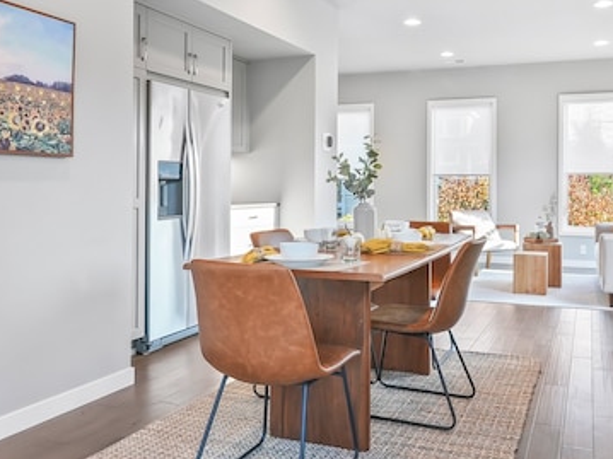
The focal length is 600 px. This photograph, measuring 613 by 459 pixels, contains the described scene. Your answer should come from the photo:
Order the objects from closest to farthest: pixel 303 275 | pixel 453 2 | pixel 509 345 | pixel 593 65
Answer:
pixel 303 275 → pixel 509 345 → pixel 453 2 → pixel 593 65

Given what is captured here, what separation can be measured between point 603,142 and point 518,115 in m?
1.16

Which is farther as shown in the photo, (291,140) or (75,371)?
(291,140)

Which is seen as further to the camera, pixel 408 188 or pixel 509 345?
pixel 408 188

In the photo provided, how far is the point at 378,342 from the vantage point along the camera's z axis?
11.5 feet

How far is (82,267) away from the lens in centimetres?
310

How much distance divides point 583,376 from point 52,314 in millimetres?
2812

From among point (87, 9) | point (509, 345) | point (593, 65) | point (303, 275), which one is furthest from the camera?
point (593, 65)

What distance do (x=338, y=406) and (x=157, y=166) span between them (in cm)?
218

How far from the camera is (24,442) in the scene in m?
2.71

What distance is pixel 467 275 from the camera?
105 inches

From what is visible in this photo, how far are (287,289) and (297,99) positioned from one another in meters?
3.73

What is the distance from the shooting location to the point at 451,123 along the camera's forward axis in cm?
827

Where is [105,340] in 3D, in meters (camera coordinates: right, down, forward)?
(-1.03, 0.57, 3.26)

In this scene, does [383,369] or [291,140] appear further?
[291,140]

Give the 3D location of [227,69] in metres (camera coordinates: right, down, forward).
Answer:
(-0.61, -1.28, 4.75)

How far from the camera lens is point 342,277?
2086 millimetres

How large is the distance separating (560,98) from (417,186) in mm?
2325

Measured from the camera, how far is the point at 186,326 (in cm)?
439

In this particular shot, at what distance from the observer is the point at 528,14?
217 inches

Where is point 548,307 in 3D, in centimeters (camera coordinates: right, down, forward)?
(218, 70, 519)

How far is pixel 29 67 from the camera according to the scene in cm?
273

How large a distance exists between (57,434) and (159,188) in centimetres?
171
